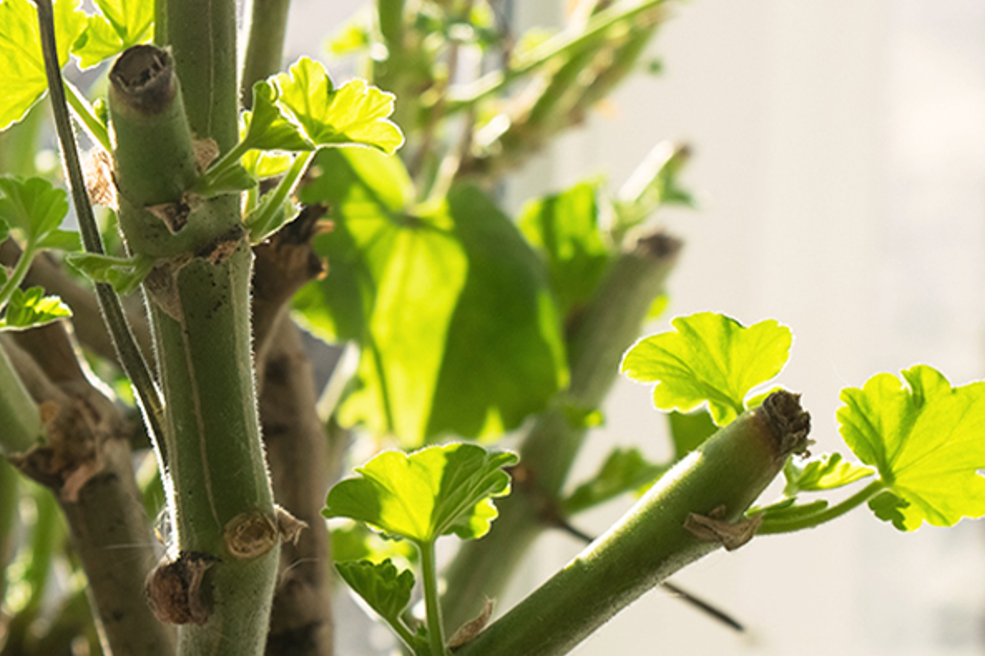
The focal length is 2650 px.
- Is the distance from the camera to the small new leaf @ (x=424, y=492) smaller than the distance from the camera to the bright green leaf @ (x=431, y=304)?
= Yep
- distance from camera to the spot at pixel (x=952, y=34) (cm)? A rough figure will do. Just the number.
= 75
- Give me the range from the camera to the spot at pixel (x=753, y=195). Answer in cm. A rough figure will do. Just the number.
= 71
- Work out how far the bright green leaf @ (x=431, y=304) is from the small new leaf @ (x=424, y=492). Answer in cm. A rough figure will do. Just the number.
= 13
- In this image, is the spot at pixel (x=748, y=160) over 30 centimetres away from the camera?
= Yep
